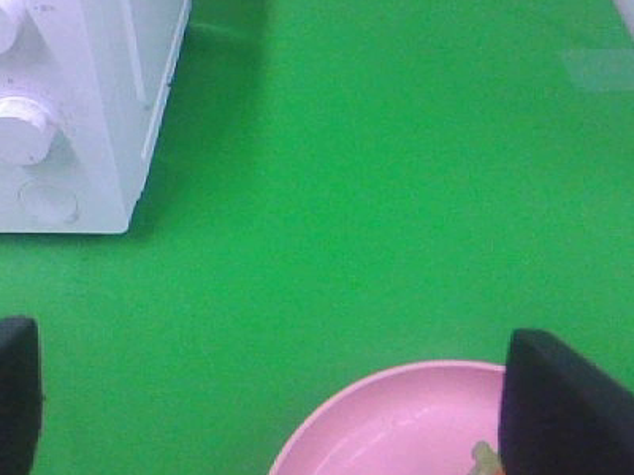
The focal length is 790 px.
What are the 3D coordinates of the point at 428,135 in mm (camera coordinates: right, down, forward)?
(84, -77, 599)

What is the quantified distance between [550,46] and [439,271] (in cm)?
28.0

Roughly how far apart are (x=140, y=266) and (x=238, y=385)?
0.359 ft

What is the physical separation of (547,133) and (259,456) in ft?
1.09

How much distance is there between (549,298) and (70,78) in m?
0.31

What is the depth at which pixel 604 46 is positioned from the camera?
68.0 cm

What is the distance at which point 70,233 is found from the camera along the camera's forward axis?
1.652 feet

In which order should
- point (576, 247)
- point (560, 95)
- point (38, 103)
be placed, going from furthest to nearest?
point (560, 95)
point (576, 247)
point (38, 103)

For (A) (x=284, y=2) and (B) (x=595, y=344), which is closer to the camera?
(B) (x=595, y=344)

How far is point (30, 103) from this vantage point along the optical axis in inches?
16.65

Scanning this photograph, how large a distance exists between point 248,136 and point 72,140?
0.575ft

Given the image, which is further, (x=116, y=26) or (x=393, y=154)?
(x=393, y=154)

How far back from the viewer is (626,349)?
0.48 metres

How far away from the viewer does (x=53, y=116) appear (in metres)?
0.43

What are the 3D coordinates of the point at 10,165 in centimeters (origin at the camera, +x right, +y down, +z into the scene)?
(-18.1, -4.2, 45.9)

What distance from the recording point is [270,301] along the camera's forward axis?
0.49 metres

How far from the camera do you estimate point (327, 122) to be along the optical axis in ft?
2.00

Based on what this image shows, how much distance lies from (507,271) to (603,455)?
16.68 inches

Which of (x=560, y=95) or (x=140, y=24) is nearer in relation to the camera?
(x=140, y=24)

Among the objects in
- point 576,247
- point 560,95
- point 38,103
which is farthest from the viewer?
point 560,95

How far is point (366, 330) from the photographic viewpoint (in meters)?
0.48

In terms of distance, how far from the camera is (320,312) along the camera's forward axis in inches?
19.16

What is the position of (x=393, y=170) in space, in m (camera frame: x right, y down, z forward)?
(0.056, -0.049, 0.573)
